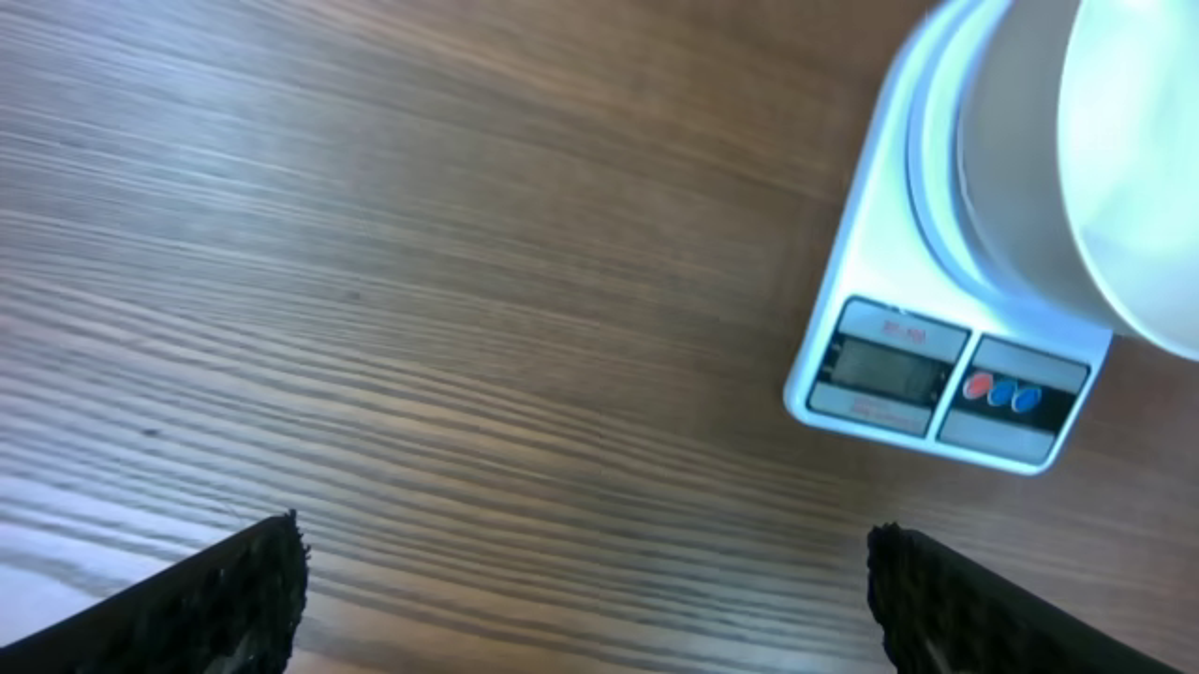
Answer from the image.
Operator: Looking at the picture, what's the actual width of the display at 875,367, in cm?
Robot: roughly 2.0 cm
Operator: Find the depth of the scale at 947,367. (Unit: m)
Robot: roughly 0.278 m
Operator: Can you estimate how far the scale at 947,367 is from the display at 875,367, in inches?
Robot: roughly 1.4 in
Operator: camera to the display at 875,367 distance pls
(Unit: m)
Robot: roughly 0.272 m
